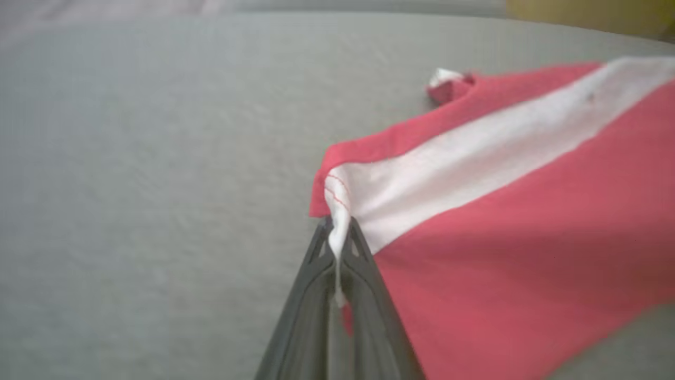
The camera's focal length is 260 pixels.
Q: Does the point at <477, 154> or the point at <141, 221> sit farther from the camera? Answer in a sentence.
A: The point at <477, 154> is farther.
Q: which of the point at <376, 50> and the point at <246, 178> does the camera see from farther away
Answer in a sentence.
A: The point at <376, 50> sits farther back.
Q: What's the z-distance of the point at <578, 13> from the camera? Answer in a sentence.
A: I'd estimate 44.1 centimetres.
